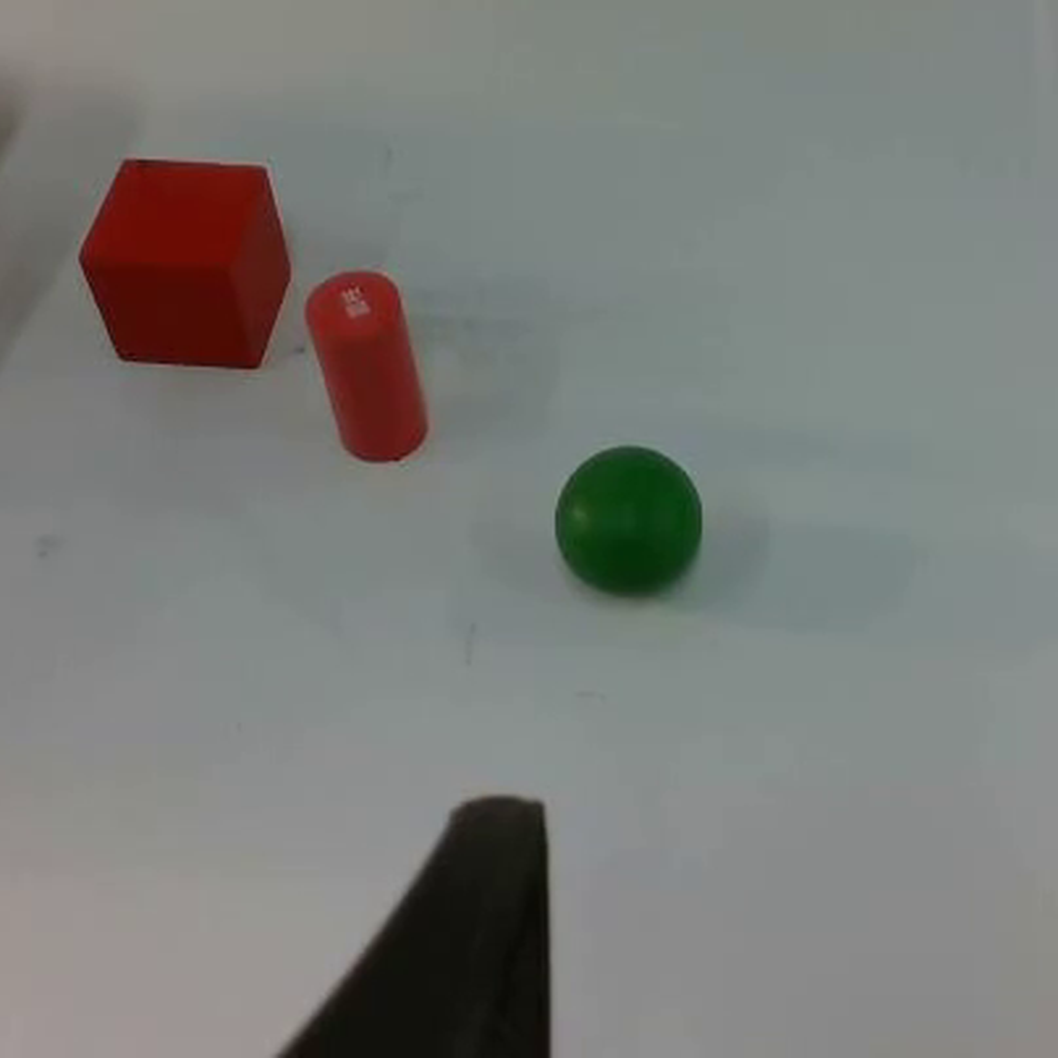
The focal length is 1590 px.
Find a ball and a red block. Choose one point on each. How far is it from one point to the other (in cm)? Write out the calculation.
Ball: pixel (627, 514), depth ≈ 44.4 cm
Red block: pixel (184, 247), depth ≈ 50.1 cm
Gap in the image plane ≈ 16.1 cm
Depth gap = 50.1 − 44.4 = 5.7 cm
Total distance = √(gap in the image plane² + depth gap²) = √(16.1² + 5.7²) = 17.1 cm
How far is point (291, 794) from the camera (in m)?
0.426
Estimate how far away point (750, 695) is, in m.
0.439
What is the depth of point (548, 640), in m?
0.454
